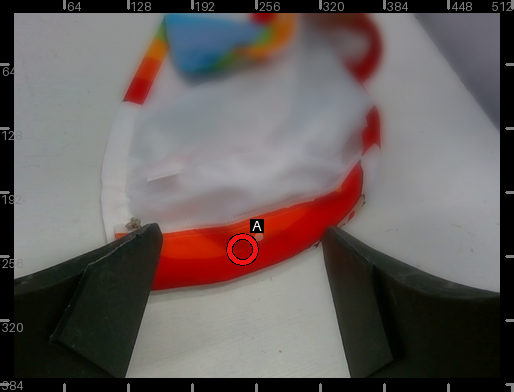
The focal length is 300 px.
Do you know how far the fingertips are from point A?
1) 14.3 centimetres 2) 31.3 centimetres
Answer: 1)
